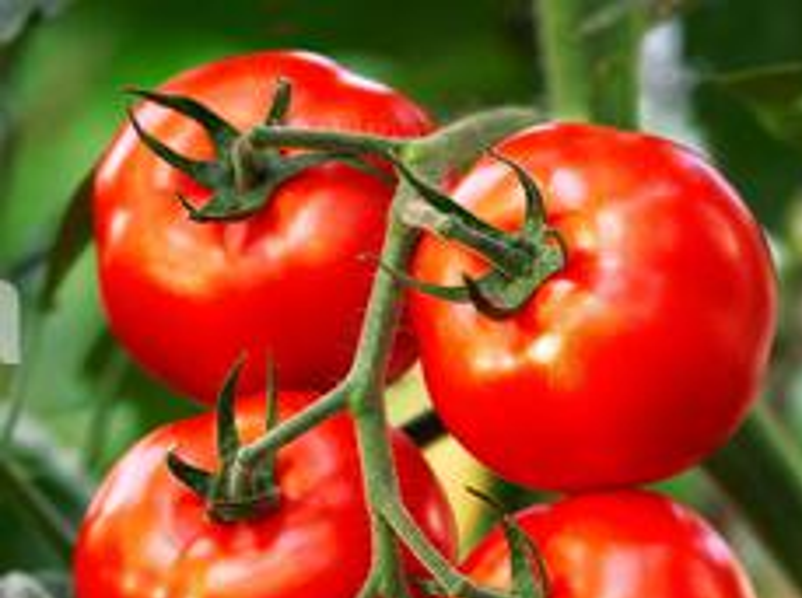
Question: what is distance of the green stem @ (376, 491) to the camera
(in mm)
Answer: Approximately 672 mm

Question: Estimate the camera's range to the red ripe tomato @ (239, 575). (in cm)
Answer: Approximately 70.1 cm

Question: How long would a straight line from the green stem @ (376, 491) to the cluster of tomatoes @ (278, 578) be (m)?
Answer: Approximately 0.035 m

